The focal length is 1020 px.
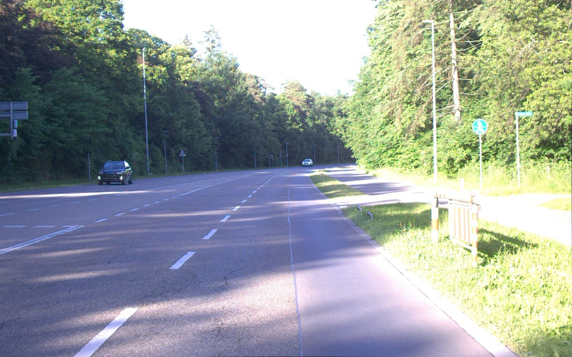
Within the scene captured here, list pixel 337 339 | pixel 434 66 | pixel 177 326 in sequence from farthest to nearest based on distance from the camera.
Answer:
1. pixel 434 66
2. pixel 177 326
3. pixel 337 339

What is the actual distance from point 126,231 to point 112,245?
3744mm

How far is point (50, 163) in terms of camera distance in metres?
77.4

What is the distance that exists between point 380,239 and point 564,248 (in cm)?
505

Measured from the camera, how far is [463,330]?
9639 millimetres

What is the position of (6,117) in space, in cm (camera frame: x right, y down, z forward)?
(-1755, -362, 6443)

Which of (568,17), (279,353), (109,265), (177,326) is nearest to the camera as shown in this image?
(279,353)

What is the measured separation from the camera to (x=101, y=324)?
9.76m

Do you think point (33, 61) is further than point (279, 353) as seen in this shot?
Yes

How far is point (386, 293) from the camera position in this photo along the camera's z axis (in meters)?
12.4

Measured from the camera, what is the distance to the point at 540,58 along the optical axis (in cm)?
4320

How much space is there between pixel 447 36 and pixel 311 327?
63.0m

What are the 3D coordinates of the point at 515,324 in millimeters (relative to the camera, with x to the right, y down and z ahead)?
(2168, 1394, 9547)

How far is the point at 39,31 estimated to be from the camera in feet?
253

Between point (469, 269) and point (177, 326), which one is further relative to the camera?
point (469, 269)

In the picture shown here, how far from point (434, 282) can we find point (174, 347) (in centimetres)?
545

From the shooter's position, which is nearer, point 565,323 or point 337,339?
point 337,339

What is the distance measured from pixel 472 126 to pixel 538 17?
360 inches

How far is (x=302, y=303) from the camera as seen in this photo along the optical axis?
1146 cm

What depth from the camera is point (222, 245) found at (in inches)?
763

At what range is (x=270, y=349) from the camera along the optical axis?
8541mm

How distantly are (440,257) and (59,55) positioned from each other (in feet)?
221

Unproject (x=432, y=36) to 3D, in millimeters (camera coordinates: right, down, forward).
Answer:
(9594, -8887, 65923)
